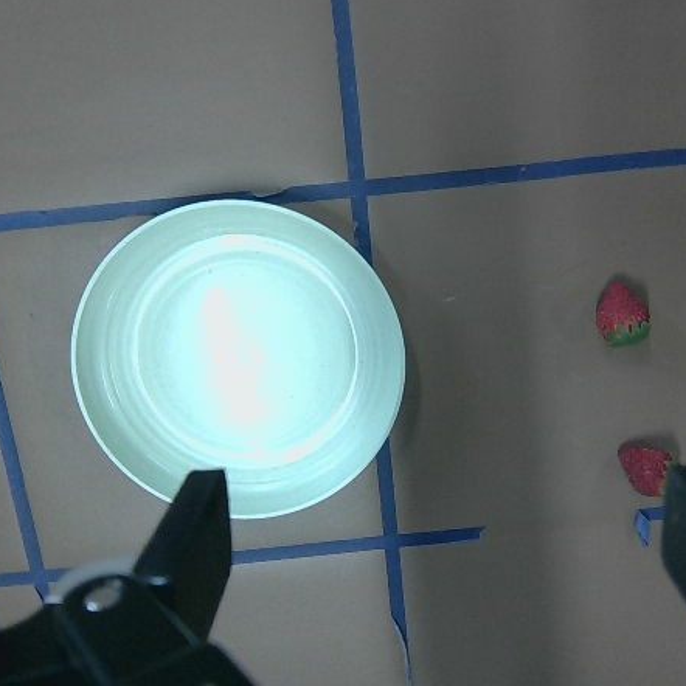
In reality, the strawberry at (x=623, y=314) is 35 mm wide.
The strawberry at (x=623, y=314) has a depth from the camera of 438 mm.
